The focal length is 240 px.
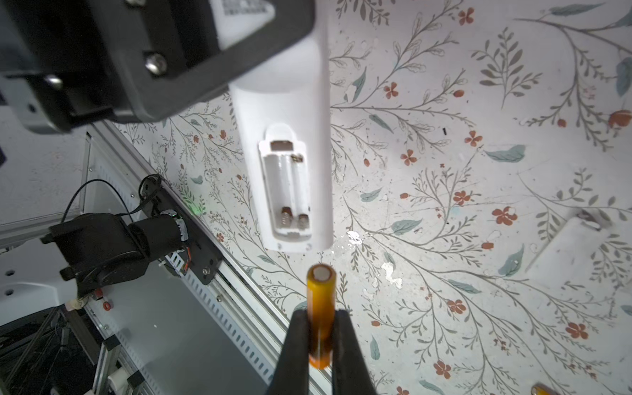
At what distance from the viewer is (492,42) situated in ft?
0.596

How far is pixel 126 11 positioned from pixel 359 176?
0.211 m

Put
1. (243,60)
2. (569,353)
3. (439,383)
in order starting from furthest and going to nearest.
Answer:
(439,383) > (569,353) > (243,60)

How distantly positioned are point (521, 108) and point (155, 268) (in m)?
0.608

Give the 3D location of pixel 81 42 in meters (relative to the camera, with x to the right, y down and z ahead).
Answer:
(-0.082, -0.051, 0.084)

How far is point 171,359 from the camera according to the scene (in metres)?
0.532

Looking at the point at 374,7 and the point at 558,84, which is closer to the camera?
the point at 558,84

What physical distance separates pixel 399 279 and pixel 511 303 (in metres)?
0.099

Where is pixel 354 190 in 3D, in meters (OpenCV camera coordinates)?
(0.043, -0.008, 0.261)

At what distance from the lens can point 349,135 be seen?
0.252 m

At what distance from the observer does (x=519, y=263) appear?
206 millimetres

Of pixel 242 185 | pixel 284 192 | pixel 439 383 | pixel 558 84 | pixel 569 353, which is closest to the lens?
pixel 284 192

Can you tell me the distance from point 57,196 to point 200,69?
2.310 ft

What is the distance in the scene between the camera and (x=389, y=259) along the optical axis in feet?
0.853

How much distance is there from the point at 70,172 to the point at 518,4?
79.4cm

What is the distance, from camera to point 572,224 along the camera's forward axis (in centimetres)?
17.6

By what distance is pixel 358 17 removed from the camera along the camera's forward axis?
22.3 cm

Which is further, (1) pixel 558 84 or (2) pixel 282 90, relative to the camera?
(1) pixel 558 84

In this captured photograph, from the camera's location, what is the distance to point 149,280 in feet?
1.676

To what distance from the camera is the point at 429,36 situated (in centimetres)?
20.0

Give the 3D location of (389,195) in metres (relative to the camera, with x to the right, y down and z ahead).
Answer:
(0.076, -0.003, 0.245)

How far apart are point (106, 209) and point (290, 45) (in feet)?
2.076

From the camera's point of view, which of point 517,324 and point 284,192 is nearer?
point 284,192
